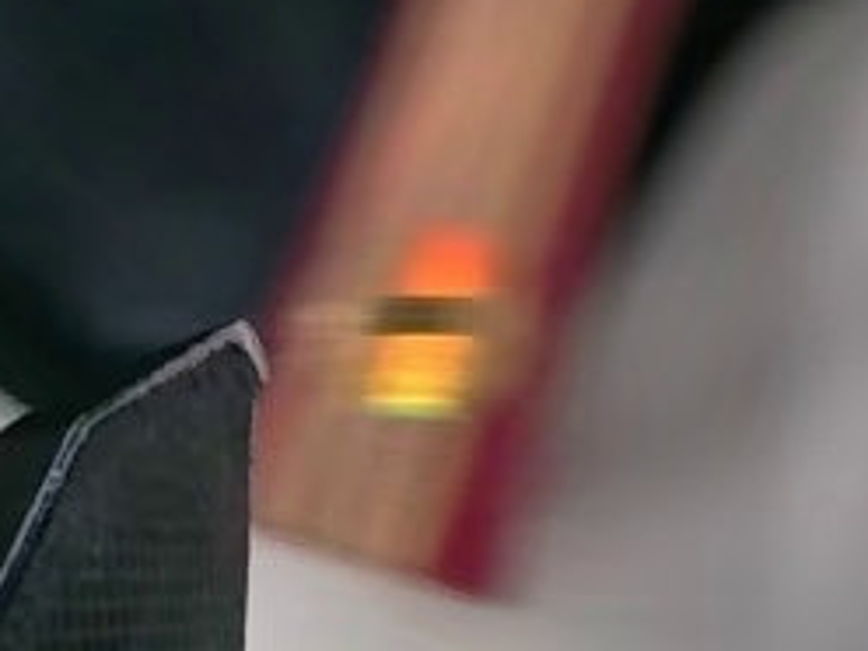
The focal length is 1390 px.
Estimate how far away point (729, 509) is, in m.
0.156
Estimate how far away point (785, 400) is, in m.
0.160
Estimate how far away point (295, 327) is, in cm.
14.4
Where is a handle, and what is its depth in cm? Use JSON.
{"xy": [432, 292], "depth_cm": 14.5}
